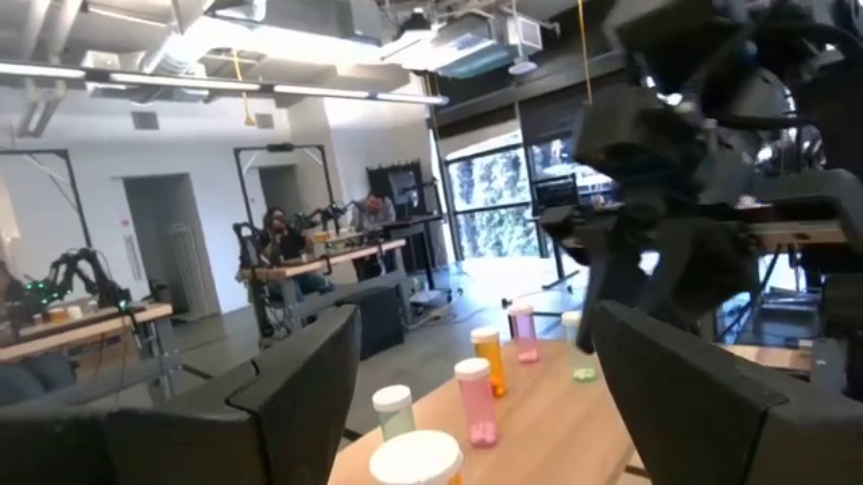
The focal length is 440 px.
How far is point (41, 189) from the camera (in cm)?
329.5
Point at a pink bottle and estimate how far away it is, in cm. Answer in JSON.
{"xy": [472, 369], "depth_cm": 33.2}
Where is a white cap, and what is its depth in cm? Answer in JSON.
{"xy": [418, 458], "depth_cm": 21.7}
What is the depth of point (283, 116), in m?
5.424
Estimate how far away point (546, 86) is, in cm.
463.9
